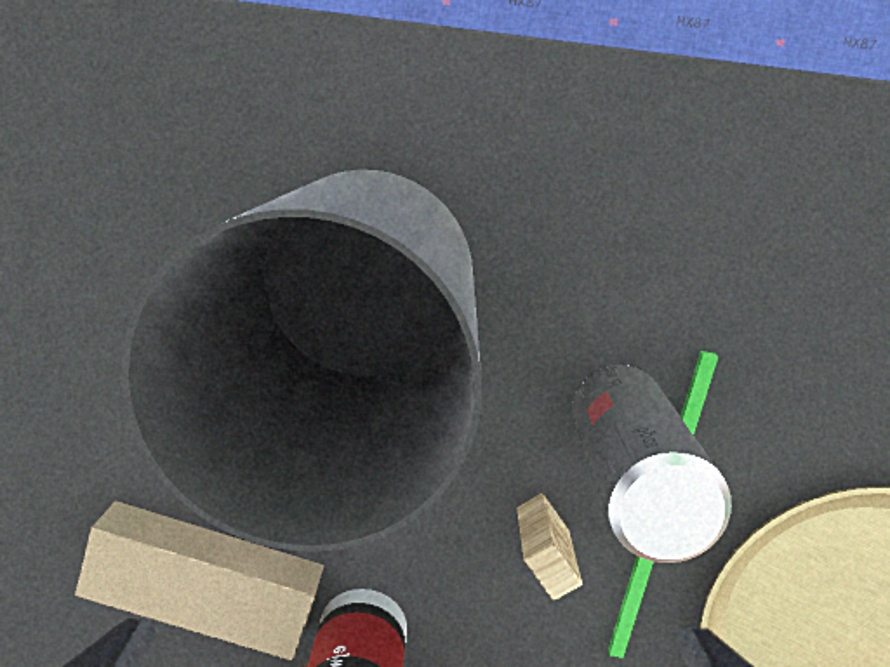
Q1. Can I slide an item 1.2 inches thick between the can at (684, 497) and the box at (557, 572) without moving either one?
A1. Yes.

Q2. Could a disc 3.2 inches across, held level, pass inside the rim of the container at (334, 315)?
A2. Yes.

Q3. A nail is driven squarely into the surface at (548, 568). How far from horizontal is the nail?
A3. ~90°.

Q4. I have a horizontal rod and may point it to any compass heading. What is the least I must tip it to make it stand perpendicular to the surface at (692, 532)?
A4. ~90°.

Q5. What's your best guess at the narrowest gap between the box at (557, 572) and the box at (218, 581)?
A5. ~5.0 inches.

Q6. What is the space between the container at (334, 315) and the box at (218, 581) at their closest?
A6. ~4.9 inches.

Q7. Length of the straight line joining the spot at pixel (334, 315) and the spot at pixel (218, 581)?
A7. ~6.7 inches.

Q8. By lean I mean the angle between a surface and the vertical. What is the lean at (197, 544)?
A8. ~0°.

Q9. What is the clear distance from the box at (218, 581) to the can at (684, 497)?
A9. ~7.1 inches.

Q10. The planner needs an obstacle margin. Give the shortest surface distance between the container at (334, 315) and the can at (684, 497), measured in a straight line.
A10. ~3.0 inches.

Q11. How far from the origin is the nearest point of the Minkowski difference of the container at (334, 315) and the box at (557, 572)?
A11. ~4.2 inches.

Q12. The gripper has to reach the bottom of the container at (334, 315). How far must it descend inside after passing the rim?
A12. ~7.5 inches.

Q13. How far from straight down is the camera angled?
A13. ~15°.

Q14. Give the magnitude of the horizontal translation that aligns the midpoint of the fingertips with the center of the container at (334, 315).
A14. ~1.8 inches.

